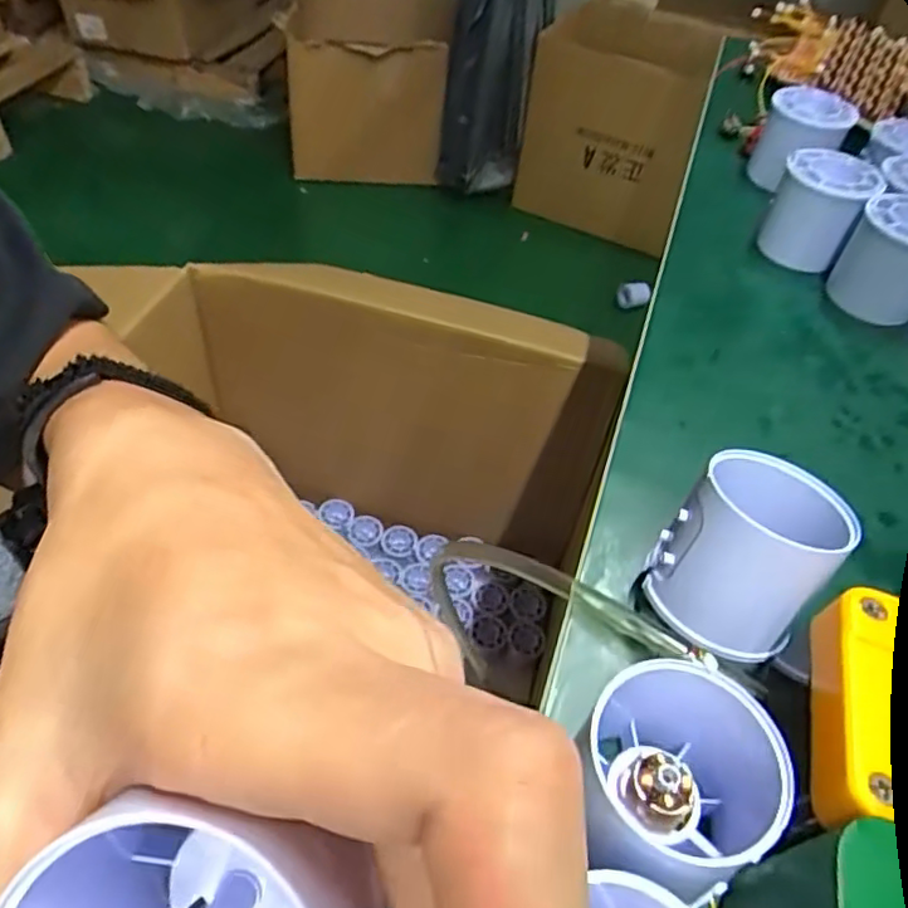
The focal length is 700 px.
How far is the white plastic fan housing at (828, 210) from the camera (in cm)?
42.4
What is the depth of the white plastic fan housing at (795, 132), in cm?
48.5
